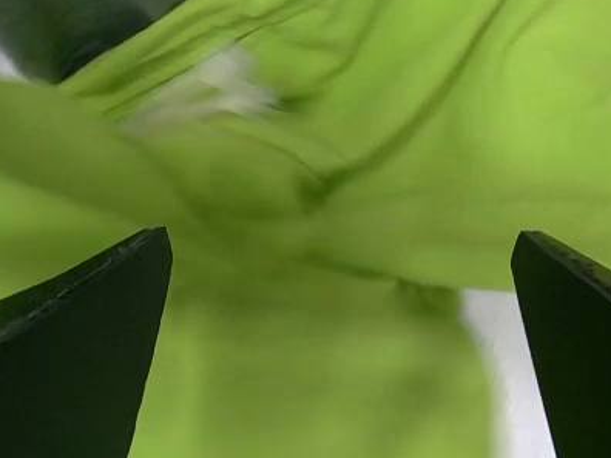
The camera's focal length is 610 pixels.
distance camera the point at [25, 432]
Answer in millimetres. The point at [25, 432] sits about 91 millimetres away.
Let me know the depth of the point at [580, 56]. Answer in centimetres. Maybe 31.5 centimetres.
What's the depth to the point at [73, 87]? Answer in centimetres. 31.3 centimetres or so.
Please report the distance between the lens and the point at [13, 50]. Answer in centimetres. I'd estimate 29.1 centimetres.
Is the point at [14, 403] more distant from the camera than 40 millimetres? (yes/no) Yes.
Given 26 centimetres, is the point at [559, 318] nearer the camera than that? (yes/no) Yes.
